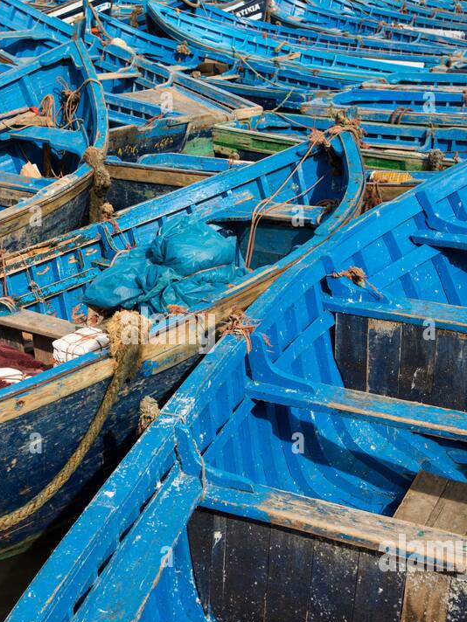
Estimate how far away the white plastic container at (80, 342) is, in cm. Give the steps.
Edge pixels: (52, 354), (107, 333)
Real size ≈ 42.1 cm
Size in pixels = √((107 − 52)² + (354 − 333)²) = 59 px
Focal length ≈ 880 px
Distance = focal length × real size ÷ size in pixels = 880 × 42.1 ÷ 59 = 627.9 cm
